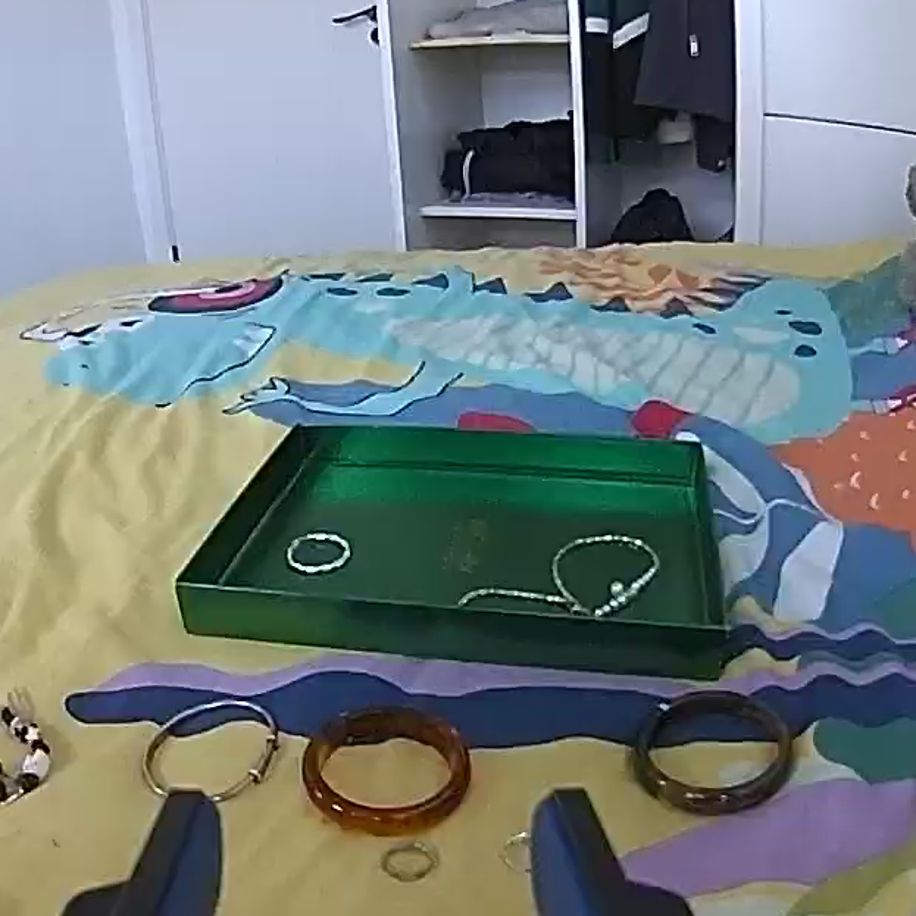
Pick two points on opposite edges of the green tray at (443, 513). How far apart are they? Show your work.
True span ≈ 31.2 cm
Edges: (218, 523), (715, 562)
Span in pixels = √((715 - 218)² + (562 - 523)²) = 499 px
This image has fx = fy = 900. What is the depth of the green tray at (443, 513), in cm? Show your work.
Depth = focal length × true span / span in pixels = 900 × 31.2 / 499 = 56.3 cm
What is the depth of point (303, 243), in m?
2.550
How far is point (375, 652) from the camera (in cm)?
48.3
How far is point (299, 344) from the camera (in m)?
0.942
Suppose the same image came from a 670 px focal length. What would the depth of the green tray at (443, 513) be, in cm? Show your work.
Depth = focal length × true span / span in pixels = 670 × 31.2 / 499 = 41.9 cm
